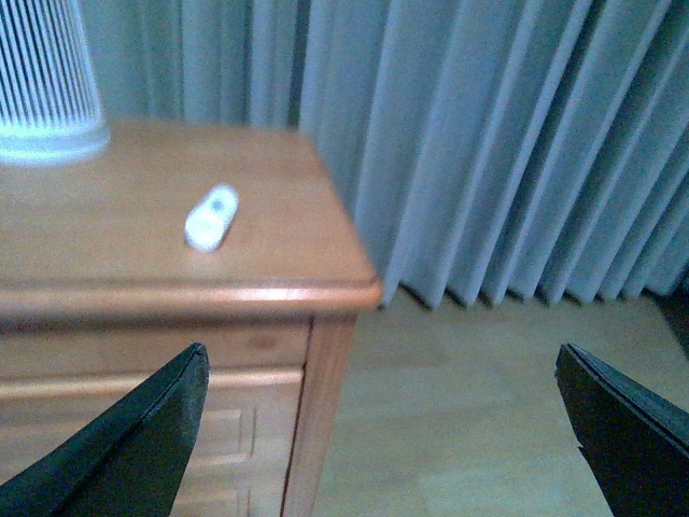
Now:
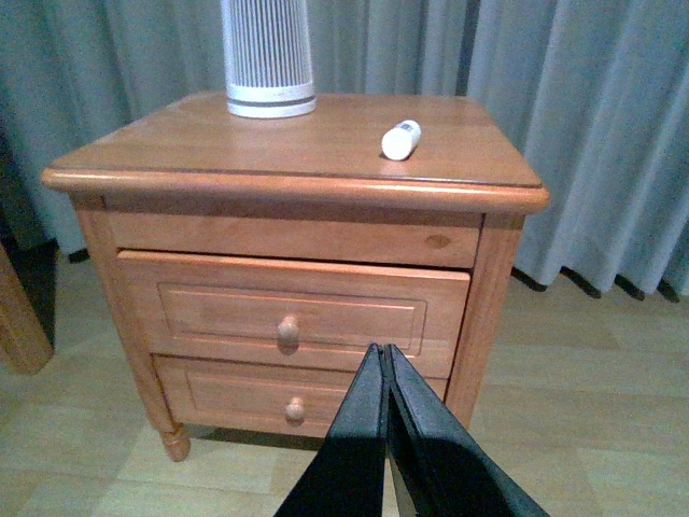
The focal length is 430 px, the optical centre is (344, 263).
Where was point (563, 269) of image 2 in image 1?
[400, 285]
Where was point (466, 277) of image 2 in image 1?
[298, 377]
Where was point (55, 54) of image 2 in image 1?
out of view
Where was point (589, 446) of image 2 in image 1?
[429, 471]
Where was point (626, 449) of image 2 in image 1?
[459, 467]
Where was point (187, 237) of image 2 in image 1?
out of view
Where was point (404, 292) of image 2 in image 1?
[227, 398]
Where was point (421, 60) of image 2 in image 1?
[247, 79]
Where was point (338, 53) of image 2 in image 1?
[146, 61]
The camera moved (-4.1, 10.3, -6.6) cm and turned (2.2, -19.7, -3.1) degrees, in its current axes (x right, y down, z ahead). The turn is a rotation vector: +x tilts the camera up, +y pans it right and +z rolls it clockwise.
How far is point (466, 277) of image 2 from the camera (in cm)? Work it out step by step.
Same point in image 1: (298, 377)
Lens distortion: small
Corrected for the turn = (298, 377) rotated by (-2.2, 19.7, 3.1) degrees = (441, 399)
Parallax in y = 399 - 277 = 122 px
Pixels from centre = 399 - 263 = 136 px
Depth = (focal length · move down - pixels from centre · move ahead) / parallax = (430 · 10.3 - 136 · (-6.6)) / 122 = (4429 - (-897.6)) / 122 = 5326.6 / 122 = 43.7 cm
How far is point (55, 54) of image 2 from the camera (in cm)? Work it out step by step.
Same point in image 1: out of view, so can't triangulate
Estimated depth ≈ 96.7 cm
